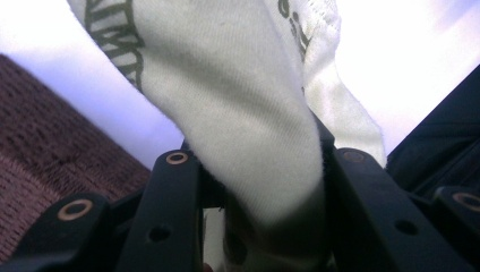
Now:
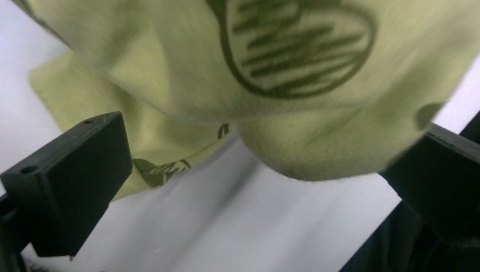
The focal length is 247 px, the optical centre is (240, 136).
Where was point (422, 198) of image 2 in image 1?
on the gripper
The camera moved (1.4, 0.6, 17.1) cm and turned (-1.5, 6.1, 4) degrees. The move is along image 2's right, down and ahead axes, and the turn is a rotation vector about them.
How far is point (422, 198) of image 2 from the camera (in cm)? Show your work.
In image 1: it moves with the camera, so can't triangulate
Estimated depth ≈ 6.9 cm
